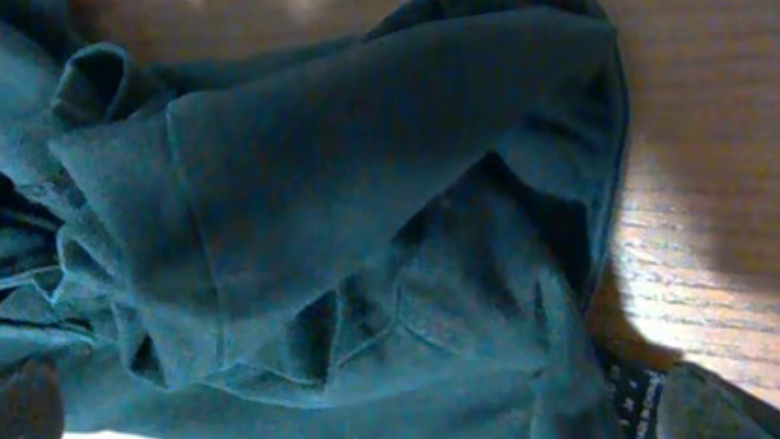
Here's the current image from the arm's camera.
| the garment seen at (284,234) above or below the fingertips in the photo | Above |
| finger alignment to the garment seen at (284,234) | Left: 0.5 inches, then up: 0.7 inches |
